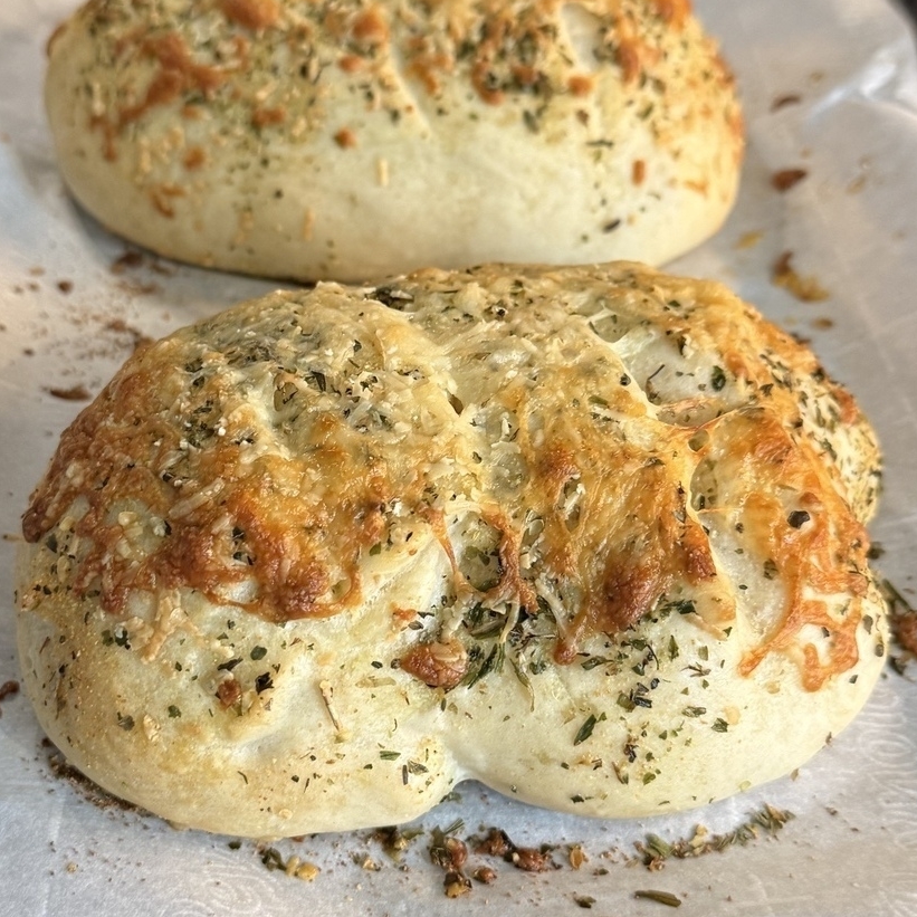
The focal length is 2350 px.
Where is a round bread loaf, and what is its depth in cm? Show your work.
Pixel: (452, 553)
Opposite edges: (18, 595), (869, 510)
Apparent span = sqrt((869 - 18)**2 + (595 - 510)**2) = 855 px
Actual span ~ 19.0 cm
Depth = focal length * actual span / apparent span = 2350 * 19.0 / 855 = 52.2 cm
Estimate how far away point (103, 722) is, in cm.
51.8
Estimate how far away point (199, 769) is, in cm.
51.4
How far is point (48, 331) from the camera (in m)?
0.66
